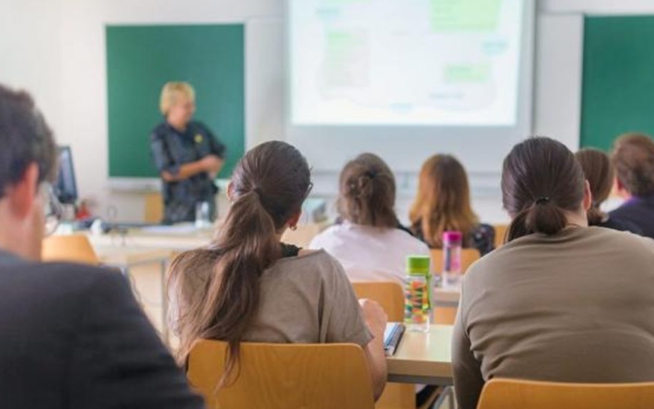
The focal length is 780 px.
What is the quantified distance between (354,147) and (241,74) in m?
1.11

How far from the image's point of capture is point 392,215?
291cm

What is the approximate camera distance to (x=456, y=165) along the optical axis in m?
3.49

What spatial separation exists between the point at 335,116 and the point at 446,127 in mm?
884

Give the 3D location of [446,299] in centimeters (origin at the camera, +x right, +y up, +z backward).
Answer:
(46, -36, -297)

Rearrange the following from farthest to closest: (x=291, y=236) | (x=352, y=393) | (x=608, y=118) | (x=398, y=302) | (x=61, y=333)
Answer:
(x=608, y=118) → (x=291, y=236) → (x=398, y=302) → (x=352, y=393) → (x=61, y=333)

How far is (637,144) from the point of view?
10.8 feet

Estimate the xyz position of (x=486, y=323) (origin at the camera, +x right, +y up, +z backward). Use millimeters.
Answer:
(355, -264, -1726)

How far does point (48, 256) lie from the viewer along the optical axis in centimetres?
361

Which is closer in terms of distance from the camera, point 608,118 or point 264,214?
point 264,214

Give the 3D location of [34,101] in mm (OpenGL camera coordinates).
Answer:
(-307, 109, -815)

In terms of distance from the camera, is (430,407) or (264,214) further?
(430,407)

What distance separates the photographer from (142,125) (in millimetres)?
6573

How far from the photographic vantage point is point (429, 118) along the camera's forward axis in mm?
6061

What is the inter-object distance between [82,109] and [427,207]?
4.24m

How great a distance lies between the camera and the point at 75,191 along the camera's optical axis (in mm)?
4732

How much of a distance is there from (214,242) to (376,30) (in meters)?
4.38

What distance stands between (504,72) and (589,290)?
4.43 m

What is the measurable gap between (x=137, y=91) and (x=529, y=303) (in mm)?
5432

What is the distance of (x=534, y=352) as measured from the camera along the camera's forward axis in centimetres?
165

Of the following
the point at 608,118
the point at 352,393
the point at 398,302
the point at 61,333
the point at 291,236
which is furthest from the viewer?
the point at 608,118

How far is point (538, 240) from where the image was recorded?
1770 mm

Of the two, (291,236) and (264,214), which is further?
(291,236)
